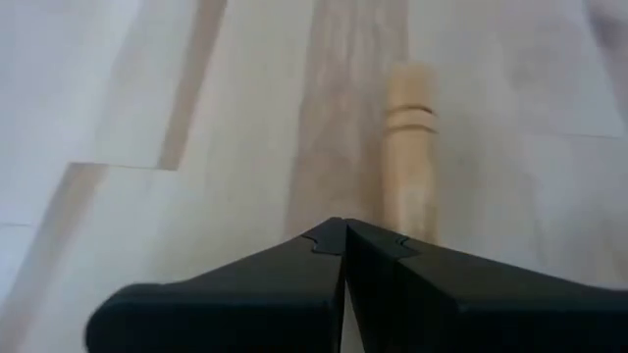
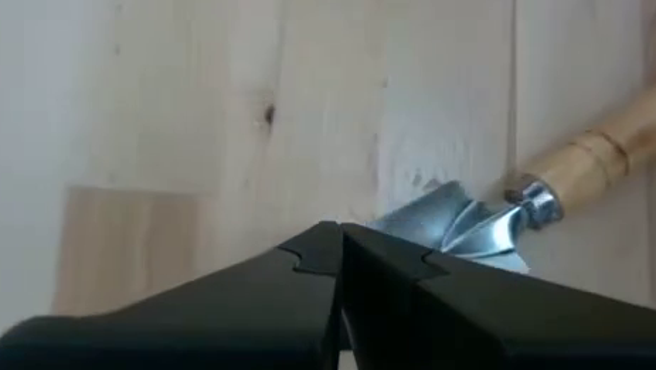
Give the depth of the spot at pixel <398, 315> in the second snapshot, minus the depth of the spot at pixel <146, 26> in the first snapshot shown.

-7.7 centimeters

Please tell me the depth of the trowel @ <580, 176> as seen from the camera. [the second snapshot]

13.8 centimeters

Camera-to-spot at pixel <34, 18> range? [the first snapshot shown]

14.3 centimeters

